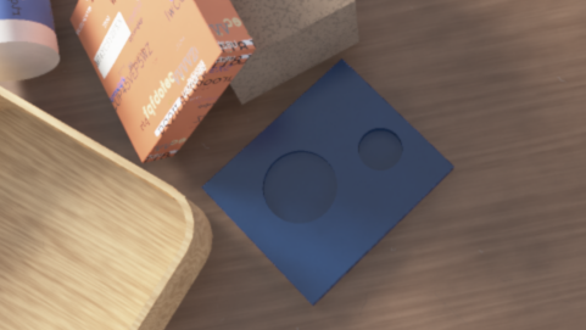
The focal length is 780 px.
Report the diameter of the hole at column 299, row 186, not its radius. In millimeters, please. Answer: 48 millimeters
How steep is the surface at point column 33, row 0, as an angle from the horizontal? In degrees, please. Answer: 61 deg
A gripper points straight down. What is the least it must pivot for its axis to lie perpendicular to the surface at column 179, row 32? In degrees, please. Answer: 49 deg
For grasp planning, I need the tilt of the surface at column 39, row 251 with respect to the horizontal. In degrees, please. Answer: 0 deg
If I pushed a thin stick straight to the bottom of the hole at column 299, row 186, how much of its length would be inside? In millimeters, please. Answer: 4 millimeters
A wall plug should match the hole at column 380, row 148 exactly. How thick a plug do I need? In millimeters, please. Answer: 29 millimeters
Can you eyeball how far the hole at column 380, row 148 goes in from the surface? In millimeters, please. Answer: 7 millimeters
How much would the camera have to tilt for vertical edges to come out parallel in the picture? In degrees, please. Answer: 75 deg
